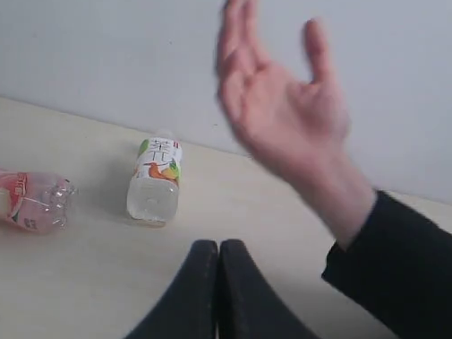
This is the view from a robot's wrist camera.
What's the as-the-crow-flies distance from the green-orange bottle at (155, 180) to the black sleeve at (432, 283)?
Options: 18.6 centimeters | 31.9 centimeters | 10.9 centimeters
Answer: 31.9 centimeters
What gripper opening do I need for the green-orange bottle at (155, 180)?
Options: 8.4 centimeters | 5.9 centimeters | 12.1 centimeters
Answer: 5.9 centimeters
Please identify which of the green-orange bottle at (155, 180) and the black sleeve at (432, 283) is nearest the camera.
Options: the black sleeve | the green-orange bottle
Answer: the black sleeve
